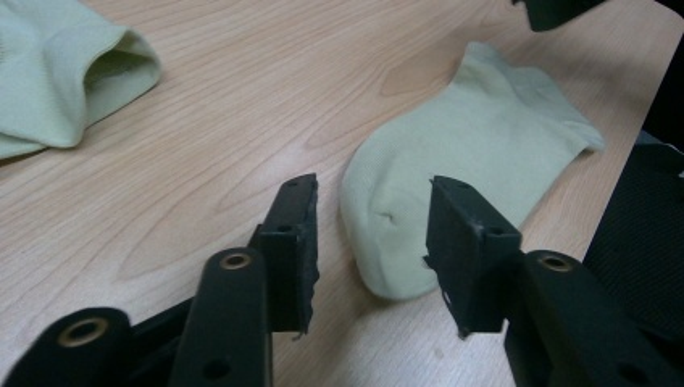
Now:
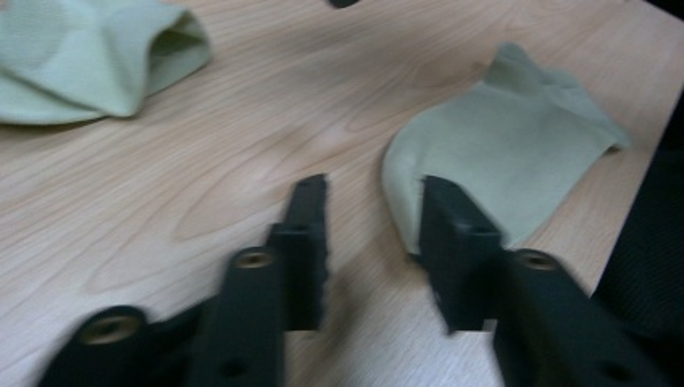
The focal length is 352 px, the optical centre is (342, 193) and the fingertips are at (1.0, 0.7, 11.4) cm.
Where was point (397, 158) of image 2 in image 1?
[357, 177]
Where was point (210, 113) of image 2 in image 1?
[161, 137]
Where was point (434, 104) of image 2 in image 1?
[401, 112]
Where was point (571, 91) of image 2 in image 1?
[545, 90]
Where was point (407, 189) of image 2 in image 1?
[365, 208]
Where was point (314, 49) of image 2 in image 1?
[276, 59]
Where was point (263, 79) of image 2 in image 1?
[220, 96]
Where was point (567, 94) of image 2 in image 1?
[540, 94]
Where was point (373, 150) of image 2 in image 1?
[334, 168]
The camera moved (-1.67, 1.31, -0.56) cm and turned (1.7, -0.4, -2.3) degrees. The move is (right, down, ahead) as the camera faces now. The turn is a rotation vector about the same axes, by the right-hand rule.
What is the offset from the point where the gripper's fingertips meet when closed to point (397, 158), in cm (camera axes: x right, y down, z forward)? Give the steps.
Same point in image 1: (357, 177)
Lens distortion: small
Corrected for the turn = (357, 177) rotated by (-1.7, 0.4, 2.3) degrees = (360, 188)
Parallax in x = 360 − 397 = -37 px
Pixels from centre = 360 − 342 = 18 px
Depth = (focal length × move right − pixels from centre × move ahead) / parallax = (352 × (-1.67) − 18 × (-0.56)) / (-37) = (-587.84 − (-10.08)) / (-37) = -577.76 / (-37) = 15.6 cm
Right of the camera = (x − centre x) × depth / focal length = (397 − 342) × 15.6 / 352 = 2.4 cm
Down from the camera = (y − centre y) × depth / focal length = (158 − 193) × 15.6 / 352 = -1.6 cm
From the fingertips = (right, down, depth) − fingertips = (2.4, -1.6, 15.6) − (1.0, 0.7, 11.4) = (1.4, -2.3, 4.2) cm
Between the fingers? no
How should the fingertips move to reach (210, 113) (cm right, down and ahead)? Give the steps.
Same point in image 1: (161, 137)
Lens distortion: small
Corrected for the turn = (161, 137) rotated by (-1.7, 0.4, 2.3) degrees = (167, 141)
Parallax in x = 167 − 210 = -43 px
Pixels from centre = 167 − 342 = -175 px
Depth = (focal length × move right − pixels from centre × move ahead) / parallax = (352 × (-1.67) − (-175) × (-0.56)) / (-43) = (-587.84 − 98) / (-43) = -685.84 / (-43) = 15.9 cm
Right of the camera = (x − centre x) × depth / focal length = (210 − 342) × 15.9 / 352 = -6.0 cm
Down from the camera = (y − centre y) × depth / focal length = (113 − 193) × 15.9 / 352 = -3.6 cm
From the fingertips = (right, down, depth) − fingertips = (-6.0, -3.6, 15.9) − (1.0, 0.7, 11.4) = (-7.0, -4.3, 4.5) cm
Between the fingers? no
